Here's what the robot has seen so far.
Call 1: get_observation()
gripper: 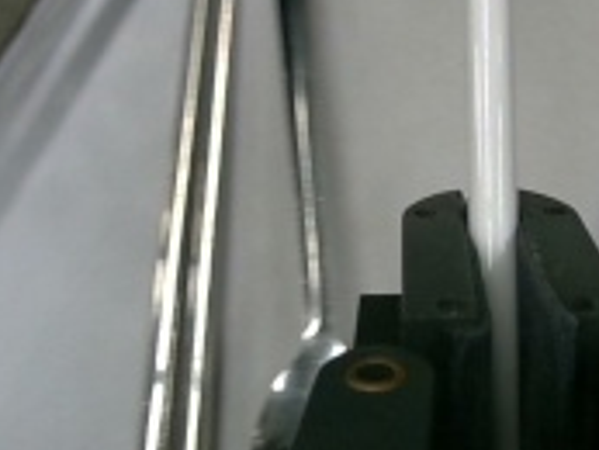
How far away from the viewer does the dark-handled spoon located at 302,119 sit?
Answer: It's 7.4 in away.
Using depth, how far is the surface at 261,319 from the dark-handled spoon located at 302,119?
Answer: roughly 2.0 in
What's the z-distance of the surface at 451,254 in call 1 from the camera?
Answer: The camera is 3.5 in from the surface at 451,254 in call 1.
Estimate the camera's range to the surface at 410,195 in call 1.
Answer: Close to 6.9 in.
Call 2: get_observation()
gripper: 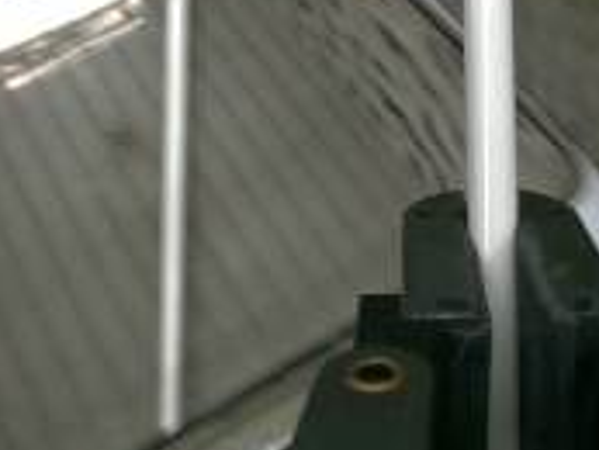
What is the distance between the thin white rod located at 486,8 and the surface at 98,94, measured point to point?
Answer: ~8.2 in
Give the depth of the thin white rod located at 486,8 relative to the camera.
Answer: 3.7 in, roughly.
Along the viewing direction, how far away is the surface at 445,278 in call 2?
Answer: Estimated at 3.3 in.
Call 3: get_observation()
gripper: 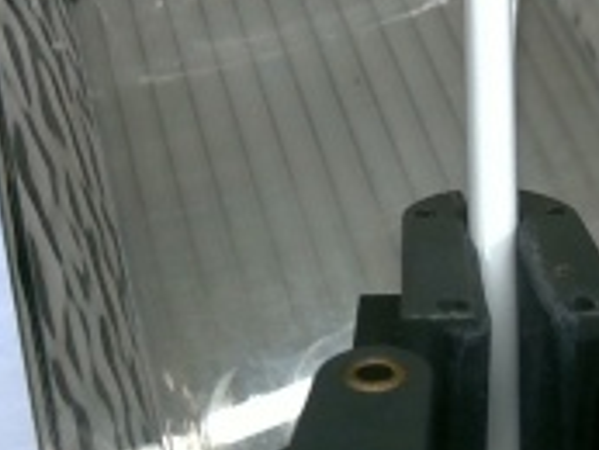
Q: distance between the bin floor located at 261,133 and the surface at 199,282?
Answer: 1.9 in or so.
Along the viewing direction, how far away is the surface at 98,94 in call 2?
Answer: It's 10.9 in away.
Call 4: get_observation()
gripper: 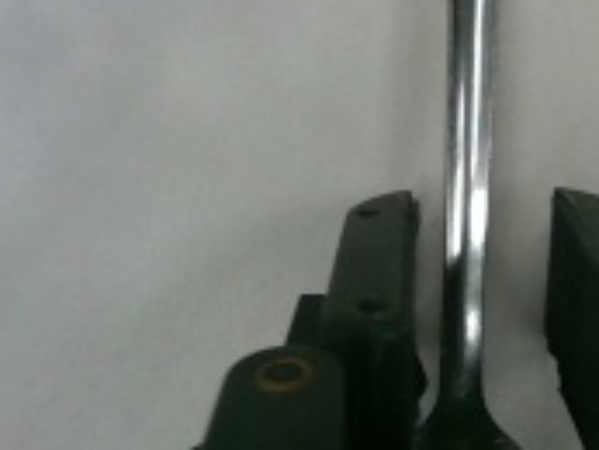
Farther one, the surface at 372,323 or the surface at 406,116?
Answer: The surface at 406,116 is more distant.
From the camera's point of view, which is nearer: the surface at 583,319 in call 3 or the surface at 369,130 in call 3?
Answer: The surface at 583,319 in call 3 is closest.
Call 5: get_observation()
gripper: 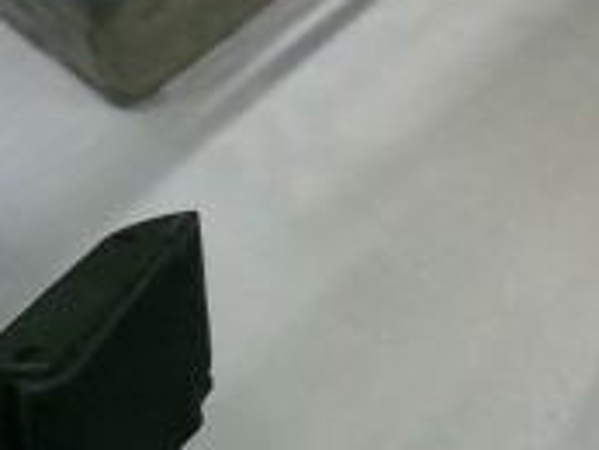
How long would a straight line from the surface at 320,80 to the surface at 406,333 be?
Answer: Around 3.6 in.
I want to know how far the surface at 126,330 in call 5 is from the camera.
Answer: I'd say 3.1 in.
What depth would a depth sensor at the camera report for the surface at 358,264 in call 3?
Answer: I'd say 8.0 in.
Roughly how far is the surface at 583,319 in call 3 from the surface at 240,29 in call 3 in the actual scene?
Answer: 7.3 in or so.
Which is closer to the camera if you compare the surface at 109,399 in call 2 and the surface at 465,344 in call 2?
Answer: the surface at 465,344 in call 2
